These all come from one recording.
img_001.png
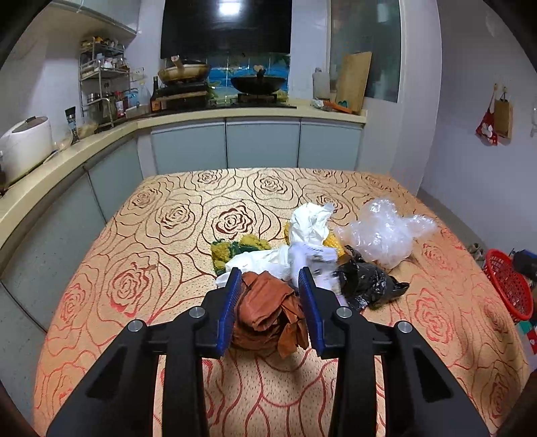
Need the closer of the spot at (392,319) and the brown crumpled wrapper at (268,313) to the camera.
Closer: the brown crumpled wrapper at (268,313)
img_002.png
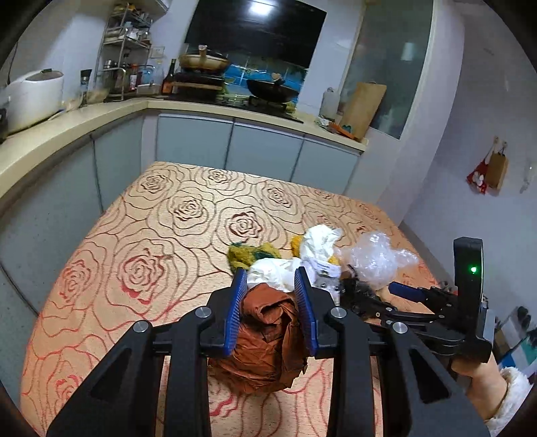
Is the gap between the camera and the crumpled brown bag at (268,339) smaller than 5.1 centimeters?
no
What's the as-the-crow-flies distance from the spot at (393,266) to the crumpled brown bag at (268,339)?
About 24.4 centimeters apart.
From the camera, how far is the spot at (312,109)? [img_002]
The depth is 138.5 centimeters.
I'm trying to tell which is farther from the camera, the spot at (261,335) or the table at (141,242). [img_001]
The table at (141,242), it's more distant.
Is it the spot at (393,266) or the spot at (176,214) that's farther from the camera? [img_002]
Probably the spot at (176,214).
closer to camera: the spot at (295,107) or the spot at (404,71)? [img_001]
The nearer one is the spot at (404,71).
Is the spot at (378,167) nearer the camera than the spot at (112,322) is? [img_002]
no
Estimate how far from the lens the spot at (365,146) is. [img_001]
Depth: 99.5 centimeters.
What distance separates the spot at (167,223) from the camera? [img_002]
It's roughly 28.3 centimeters from the lens.
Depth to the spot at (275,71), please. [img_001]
The camera is 116.8 centimeters from the spot at (275,71).
